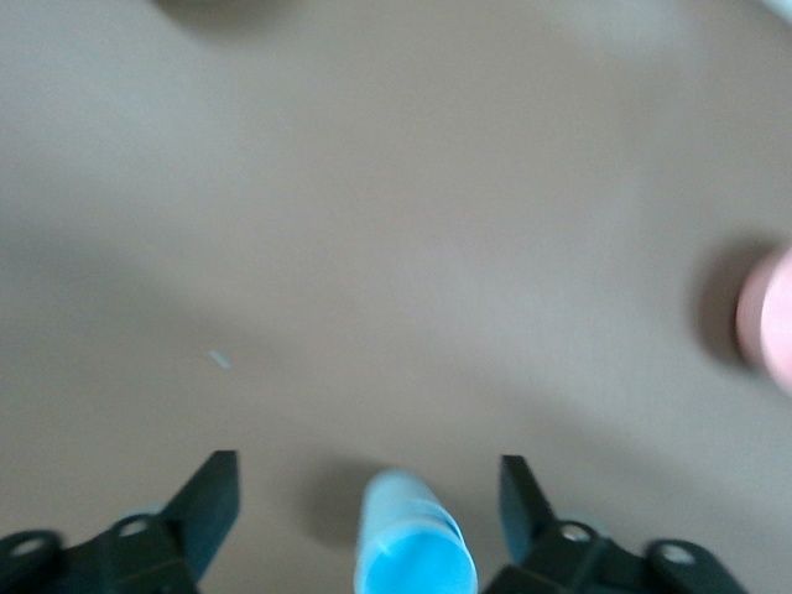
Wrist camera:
<question>From the tips of the fingers, how far is it to the bright-lined cup at pixel (416, 538)? Reply in plain English.</question>
<answer>Distance from the fingertips to the bright-lined cup at pixel (416, 538): 5.4 inches.</answer>
